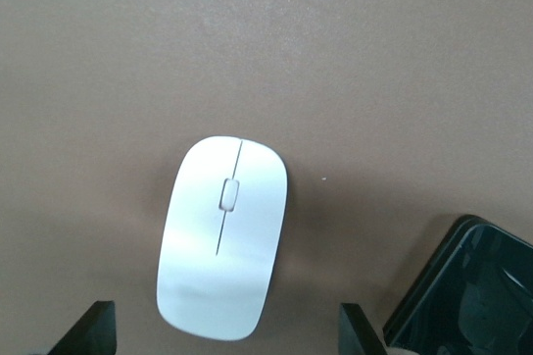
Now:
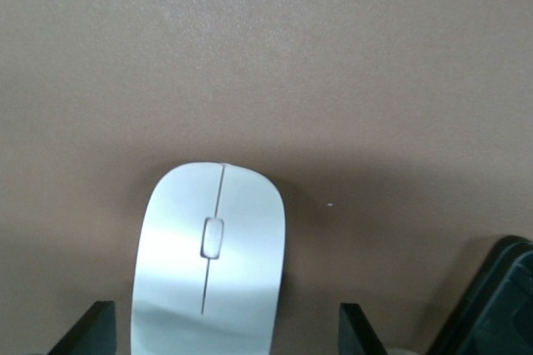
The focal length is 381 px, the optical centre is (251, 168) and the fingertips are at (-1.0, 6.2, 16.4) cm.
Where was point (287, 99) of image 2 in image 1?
[295, 92]
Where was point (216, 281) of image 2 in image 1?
[229, 228]
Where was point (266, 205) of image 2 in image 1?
[274, 172]
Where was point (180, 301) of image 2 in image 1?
[199, 246]
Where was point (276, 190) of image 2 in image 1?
[282, 163]
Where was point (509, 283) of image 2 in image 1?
[461, 249]
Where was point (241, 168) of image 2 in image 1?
[256, 142]
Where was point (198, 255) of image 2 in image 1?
[217, 207]
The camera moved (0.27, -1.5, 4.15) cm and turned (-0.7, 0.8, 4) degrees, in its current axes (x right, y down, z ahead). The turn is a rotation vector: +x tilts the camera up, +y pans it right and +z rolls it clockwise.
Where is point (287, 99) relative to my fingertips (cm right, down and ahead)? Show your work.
In image 1: (295, 92)
Lens distortion: small
Without the rotation = (295, 92) rotated by (0.7, -0.8, -4) degrees = (284, 85)
Parallax in y = 85 - 99 = -14 px
Pixels from centre = 85 - 168 = -83 px
Depth = (focal length × move down - pixels from centre × move ahead) / parallax = (381 × (-1.5) - (-83) × 4.15) / (-14) = (-571.5 - (-344.45)) / (-14) = -227.05 / (-14) = 16.2 cm
Right of the camera = (x - centre x) × depth / focal length = (287 - 251) × 16.2 / 381 = 1.5 cm
Down from the camera = (y - centre y) × depth / focal length = (99 - 168) × 16.2 / 381 = -2.9 cm
From the fingertips = (right, down, depth) - fingertips = (1.5, -2.9, 16.2) - (-1.0, 6.2, 16.4) = (2.5, -9.1, -0.2) cm
Would closing now pinch that exact spot? no
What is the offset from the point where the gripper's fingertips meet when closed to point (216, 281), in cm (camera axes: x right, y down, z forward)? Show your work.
In image 1: (229, 228)
Lens distortion: small
Without the rotation = (229, 228) rotated by (0.7, -0.8, -4) degrees = (228, 225)
Parallax in y = 225 - 281 = -56 px
Pixels from centre = 225 - 168 = 57 px
Depth = (focal length × move down - pixels from centre × move ahead) / parallax = (381 × (-1.5) - 57 × 4.15) / (-56) = (-571.5 - 236.55) / (-56) = -808.05 / (-56) = 14.4 cm
Right of the camera = (x - centre x) × depth / focal length = (216 - 251) × 14.4 / 381 = -1.3 cm
Down from the camera = (y - centre y) × depth / focal length = (281 - 168) × 14.4 / 381 = 4.3 cm
From the fingertips = (right, down, depth) - fingertips = (-1.3, 4.3, 14.4) - (-1.0, 6.2, 16.4) = (-0.3, -1.9, -2.0) cm
Would closing now pinch that exact spot? no
